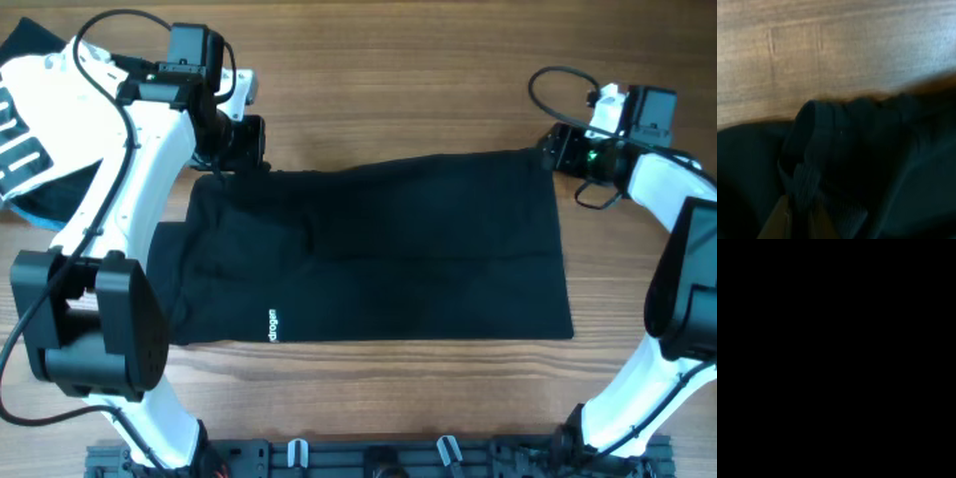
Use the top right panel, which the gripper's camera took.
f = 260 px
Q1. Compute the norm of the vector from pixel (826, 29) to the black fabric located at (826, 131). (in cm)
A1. My estimate is 7.7cm.

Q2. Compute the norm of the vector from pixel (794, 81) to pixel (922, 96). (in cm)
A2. My estimate is 11.1cm.

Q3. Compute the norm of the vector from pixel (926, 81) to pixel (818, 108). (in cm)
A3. My estimate is 9.8cm.

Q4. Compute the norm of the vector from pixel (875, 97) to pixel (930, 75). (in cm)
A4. My estimate is 5.2cm.

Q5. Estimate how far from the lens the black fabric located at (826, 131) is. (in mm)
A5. The camera is 202mm from the black fabric located at (826, 131).

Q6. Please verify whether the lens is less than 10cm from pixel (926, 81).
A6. no

